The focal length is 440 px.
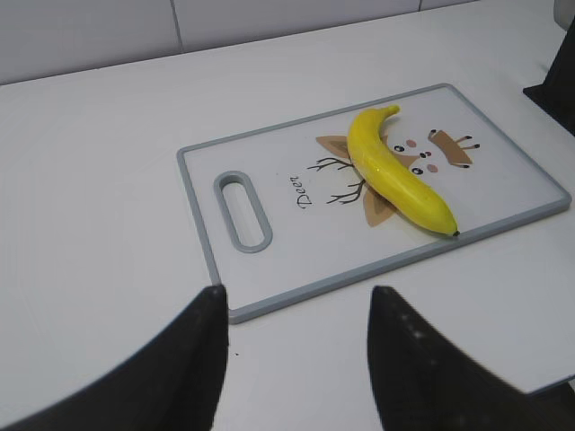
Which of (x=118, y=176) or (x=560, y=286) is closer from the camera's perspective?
(x=560, y=286)

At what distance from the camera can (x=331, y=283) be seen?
383 mm

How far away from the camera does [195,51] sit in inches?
26.25

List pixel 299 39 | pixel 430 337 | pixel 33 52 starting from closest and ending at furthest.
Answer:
pixel 430 337
pixel 33 52
pixel 299 39

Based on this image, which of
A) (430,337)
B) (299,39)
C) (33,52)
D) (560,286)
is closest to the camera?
(430,337)

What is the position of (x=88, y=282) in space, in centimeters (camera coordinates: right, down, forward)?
(-17.6, 7.2, 39.3)

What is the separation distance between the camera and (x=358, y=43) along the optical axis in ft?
2.18

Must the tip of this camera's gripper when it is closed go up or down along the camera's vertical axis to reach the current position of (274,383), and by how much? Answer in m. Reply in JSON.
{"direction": "down", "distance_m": 0.105}

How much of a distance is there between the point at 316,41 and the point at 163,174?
33.5 cm

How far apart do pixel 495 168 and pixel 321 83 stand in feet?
0.81

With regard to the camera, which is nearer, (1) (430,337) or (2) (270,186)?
(1) (430,337)

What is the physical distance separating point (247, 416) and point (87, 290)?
0.586ft

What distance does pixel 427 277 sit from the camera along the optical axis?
39.4 cm

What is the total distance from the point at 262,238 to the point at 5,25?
443 mm

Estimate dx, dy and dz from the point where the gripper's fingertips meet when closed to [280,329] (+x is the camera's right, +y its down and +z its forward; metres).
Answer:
(-0.008, 0.074, 0.240)

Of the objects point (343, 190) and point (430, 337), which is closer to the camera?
point (430, 337)

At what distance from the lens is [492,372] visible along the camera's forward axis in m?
0.33

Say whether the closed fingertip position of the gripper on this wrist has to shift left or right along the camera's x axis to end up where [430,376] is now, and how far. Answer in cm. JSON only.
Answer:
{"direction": "right", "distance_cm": 2.3}

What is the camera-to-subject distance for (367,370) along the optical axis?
33.8 centimetres

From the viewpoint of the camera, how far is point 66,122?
546 millimetres

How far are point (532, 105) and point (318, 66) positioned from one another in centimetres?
27.8

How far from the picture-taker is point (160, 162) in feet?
1.62

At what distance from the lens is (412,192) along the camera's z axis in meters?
0.41

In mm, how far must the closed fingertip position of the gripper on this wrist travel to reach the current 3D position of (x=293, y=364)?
240

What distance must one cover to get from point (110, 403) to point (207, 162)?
433mm

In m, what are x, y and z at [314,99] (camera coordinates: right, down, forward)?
(0.033, -0.131, 0.569)

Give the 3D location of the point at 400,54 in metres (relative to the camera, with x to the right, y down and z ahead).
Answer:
(0.161, -0.211, 0.639)
